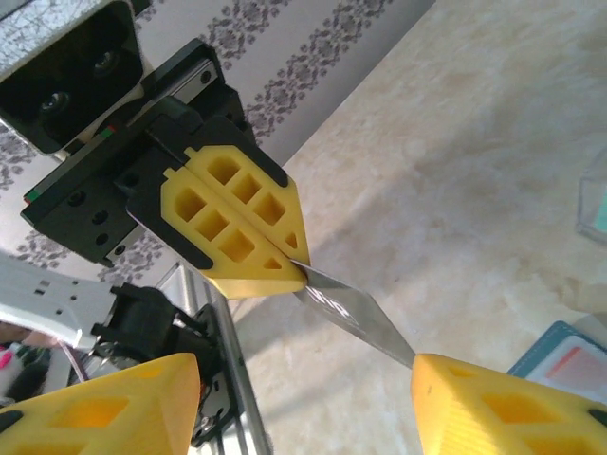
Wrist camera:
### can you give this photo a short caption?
a robot arm with yellow gripper fingers holds a thin, shiny pointed object over a pale marbled surface.

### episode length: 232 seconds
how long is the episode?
the episode is 232 seconds long.

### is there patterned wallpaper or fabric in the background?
yes, there is

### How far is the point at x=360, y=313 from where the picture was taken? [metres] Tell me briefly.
It's roughly 0.141 metres from the lens.

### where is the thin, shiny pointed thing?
in the other robot arm's yellow gripper

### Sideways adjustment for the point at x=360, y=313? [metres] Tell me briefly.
Best guess: 0.021 metres right.

